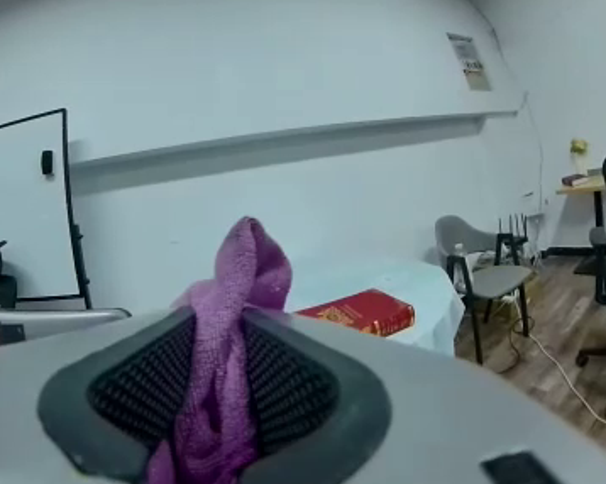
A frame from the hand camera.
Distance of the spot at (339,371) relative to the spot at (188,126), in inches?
50.3 inches.

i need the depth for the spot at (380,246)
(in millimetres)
1702 millimetres.

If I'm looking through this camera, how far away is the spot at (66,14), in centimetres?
66.7 centimetres.

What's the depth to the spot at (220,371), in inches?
4.0 inches.

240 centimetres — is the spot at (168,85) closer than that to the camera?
Yep.

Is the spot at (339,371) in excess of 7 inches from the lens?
Nope.

